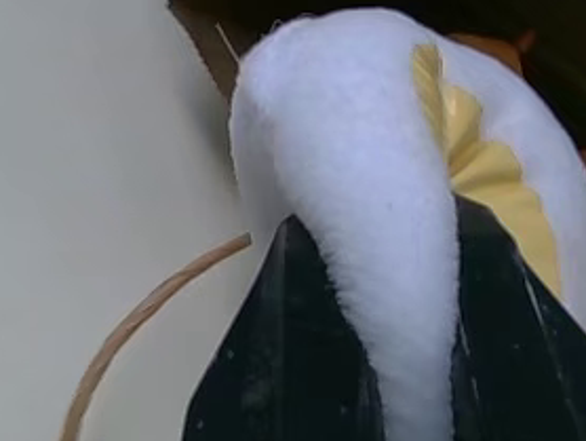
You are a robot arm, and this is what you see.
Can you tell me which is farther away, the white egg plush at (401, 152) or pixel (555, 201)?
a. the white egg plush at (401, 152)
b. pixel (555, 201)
b
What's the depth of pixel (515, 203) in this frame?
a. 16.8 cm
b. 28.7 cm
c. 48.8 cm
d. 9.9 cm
d
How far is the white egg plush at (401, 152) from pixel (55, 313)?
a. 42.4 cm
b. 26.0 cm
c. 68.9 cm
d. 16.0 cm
d
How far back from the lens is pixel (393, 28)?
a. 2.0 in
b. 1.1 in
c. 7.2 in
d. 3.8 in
d
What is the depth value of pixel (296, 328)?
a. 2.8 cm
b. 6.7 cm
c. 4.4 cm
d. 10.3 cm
b
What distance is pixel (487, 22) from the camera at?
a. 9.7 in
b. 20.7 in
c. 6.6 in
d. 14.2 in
a
